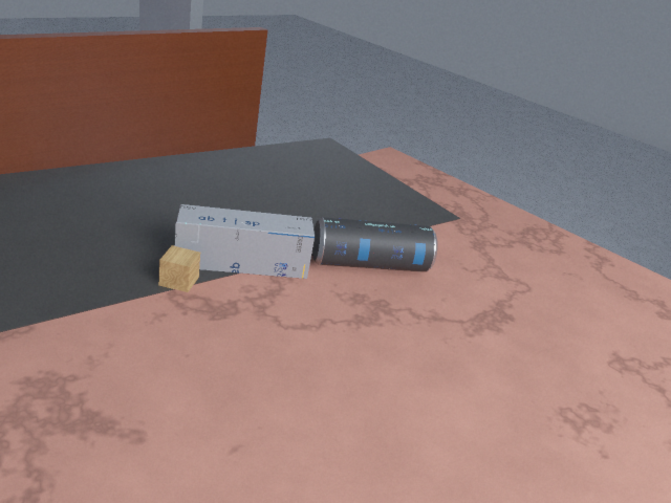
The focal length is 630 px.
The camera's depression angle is 30°.
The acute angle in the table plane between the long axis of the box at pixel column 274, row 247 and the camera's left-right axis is 6°.
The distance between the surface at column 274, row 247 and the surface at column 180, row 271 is 10 cm.
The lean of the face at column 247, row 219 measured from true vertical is 90°.
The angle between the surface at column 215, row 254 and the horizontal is 90°.
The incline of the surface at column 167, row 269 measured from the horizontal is 90°.
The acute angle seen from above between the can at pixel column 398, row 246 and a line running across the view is 8°.
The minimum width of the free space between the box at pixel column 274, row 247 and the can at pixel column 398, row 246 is 1 cm.
